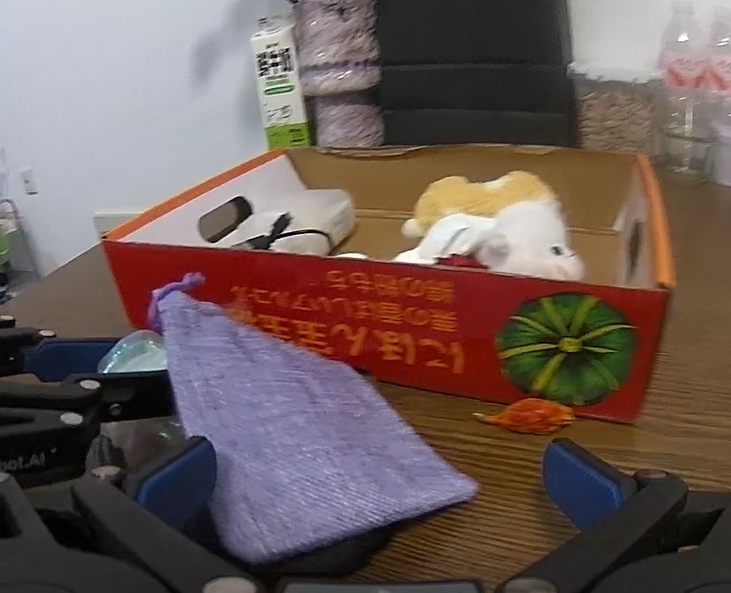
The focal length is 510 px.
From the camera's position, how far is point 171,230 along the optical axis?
359mm

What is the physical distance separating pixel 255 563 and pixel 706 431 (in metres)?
0.202

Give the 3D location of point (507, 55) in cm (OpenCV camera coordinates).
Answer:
(17.4, -30.4, 57.2)

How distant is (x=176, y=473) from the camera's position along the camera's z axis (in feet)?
0.349

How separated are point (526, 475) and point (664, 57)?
61.8cm

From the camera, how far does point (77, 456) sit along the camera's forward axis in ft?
0.425

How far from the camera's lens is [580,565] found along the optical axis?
58mm

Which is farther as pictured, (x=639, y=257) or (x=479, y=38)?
(x=479, y=38)

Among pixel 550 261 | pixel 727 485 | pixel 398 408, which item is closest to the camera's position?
pixel 727 485

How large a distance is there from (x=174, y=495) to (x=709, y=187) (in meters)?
0.607

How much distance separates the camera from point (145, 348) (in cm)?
20.5

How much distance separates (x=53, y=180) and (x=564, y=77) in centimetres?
146.1

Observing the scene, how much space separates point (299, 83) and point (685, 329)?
2.208 feet

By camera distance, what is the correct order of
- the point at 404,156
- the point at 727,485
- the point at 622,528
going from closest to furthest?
the point at 622,528 < the point at 727,485 < the point at 404,156

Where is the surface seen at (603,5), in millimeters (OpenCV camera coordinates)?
(323, -409, 569)

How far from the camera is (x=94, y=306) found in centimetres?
40.0

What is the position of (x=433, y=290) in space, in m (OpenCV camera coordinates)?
(0.029, -0.003, 0.215)

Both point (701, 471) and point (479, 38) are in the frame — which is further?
point (479, 38)

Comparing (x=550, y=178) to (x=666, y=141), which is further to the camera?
(x=666, y=141)

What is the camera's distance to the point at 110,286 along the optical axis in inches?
17.03

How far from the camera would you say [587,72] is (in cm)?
53.6

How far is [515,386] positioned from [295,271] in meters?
0.116

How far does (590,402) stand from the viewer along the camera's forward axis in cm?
20.9
